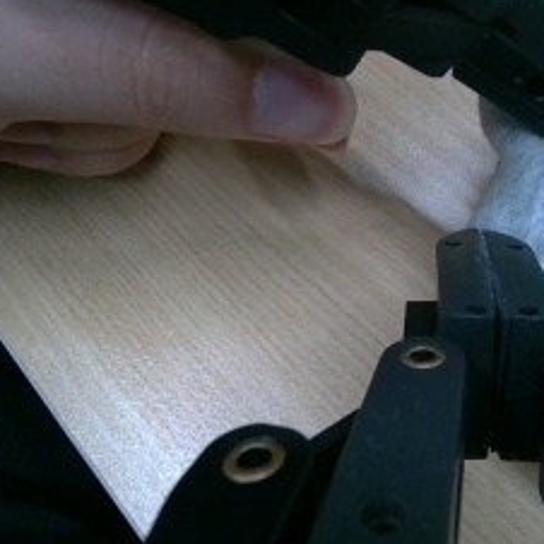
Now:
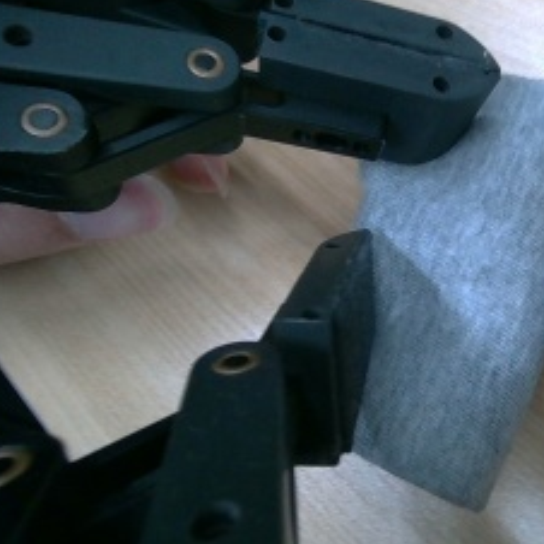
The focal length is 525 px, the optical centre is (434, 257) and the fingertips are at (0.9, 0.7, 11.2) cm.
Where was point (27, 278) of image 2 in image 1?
[41, 214]
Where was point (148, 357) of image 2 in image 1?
[189, 306]
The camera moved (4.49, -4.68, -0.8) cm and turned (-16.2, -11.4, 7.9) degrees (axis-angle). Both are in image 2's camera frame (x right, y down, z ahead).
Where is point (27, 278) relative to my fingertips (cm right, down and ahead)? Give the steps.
In image 1: (41, 214)
Lens distortion: small
Corrected for the turn = (41, 214) rotated by (16.2, 11.4, -7.9) degrees = (159, 117)
Disparity in y = 117 - 278 = -161 px
Pixels from centre = 117 - 257 = -140 px
Depth = (focal length × move down - pixels from centre × move ahead) / disparity = (525 × (-4.68) - (-140) × (-0.8)) / (-161) = (-2457 - 112) / (-161) = -2569 / (-161) = 16.0 cm
Right of the camera ≈ -12.6 cm
Down from the camera ≈ 0.6 cm
From the fingertips = (right, down, depth) - fingertips = (-12.6, 0.6, 16.0) - (0.9, 0.7, 11.2) = (-13.5, -0.1, 4.8) cm
Is that point where the fingertips would close? no
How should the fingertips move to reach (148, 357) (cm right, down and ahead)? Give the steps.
In image 1: (189, 306)
Lens distortion: small
Corrected for the turn = (189, 306) rotated by (16.2, 11.4, -7.9) degrees = (304, 182)
Disparity in y = 182 - 357 = -175 px
Pixels from centre = 182 - 257 = -75 px
Depth = (focal length × move down - pixels from centre × move ahead) / disparity = (525 × (-4.68) - (-75) × (-0.8)) / (-175) = (-2457 - 60) / (-175) = -2517 / (-175) = 14.4 cm
Right of the camera = (x - centre x) × depth / focal length = (148 - 434) × 14.4 / 525 = -7.8 cm
Down from the camera = (y - centre y) × depth / focal length = (357 - 257) × 14.4 / 525 = 2.7 cm
From the fingertips = (right, down, depth) - fingertips = (-7.8, 2.7, 14.4) - (0.9, 0.7, 11.2) = (-8.7, 2.0, 3.2) cm
Is that point where the fingertips would close? no
